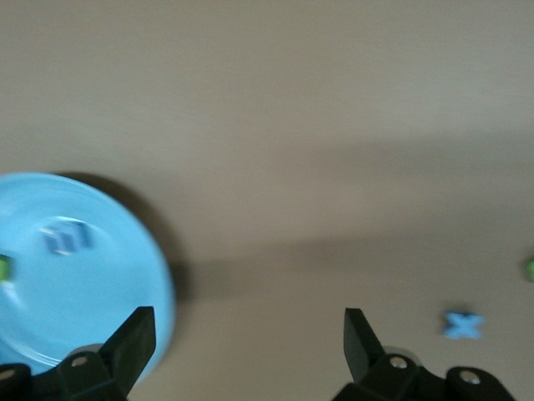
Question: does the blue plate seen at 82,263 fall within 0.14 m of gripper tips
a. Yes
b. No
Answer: b

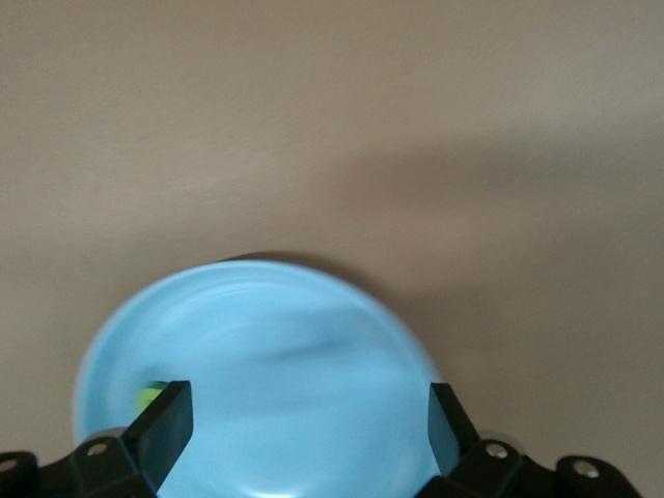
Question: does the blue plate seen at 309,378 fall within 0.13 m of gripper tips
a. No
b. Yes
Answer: b

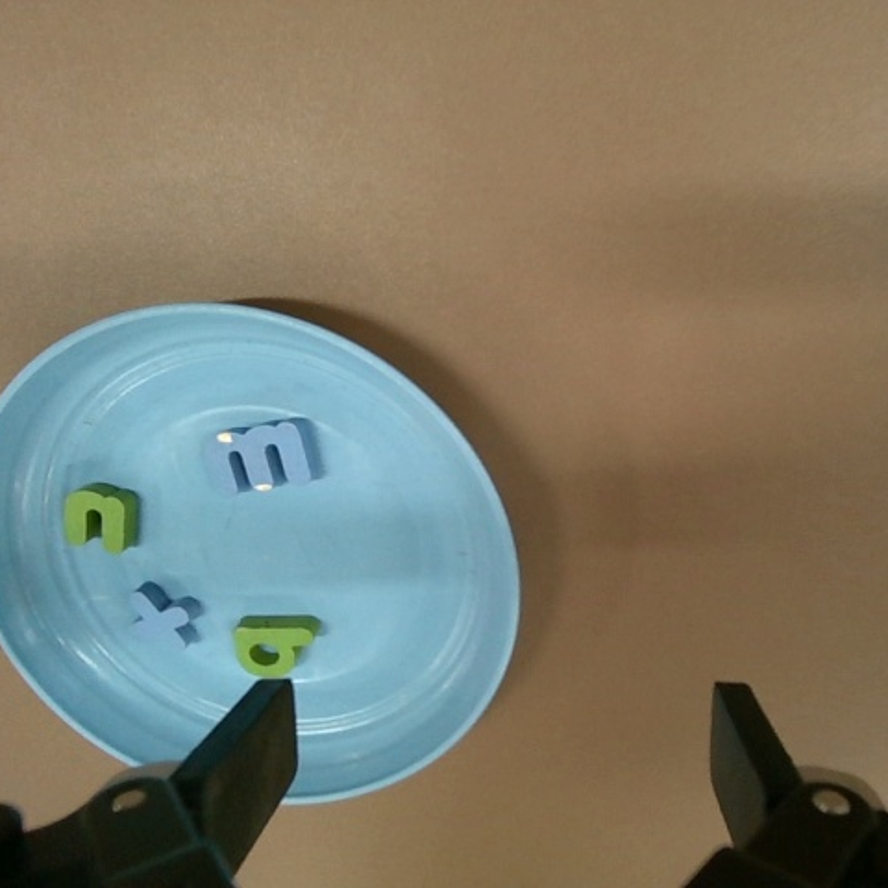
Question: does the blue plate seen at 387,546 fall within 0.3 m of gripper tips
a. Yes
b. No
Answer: a

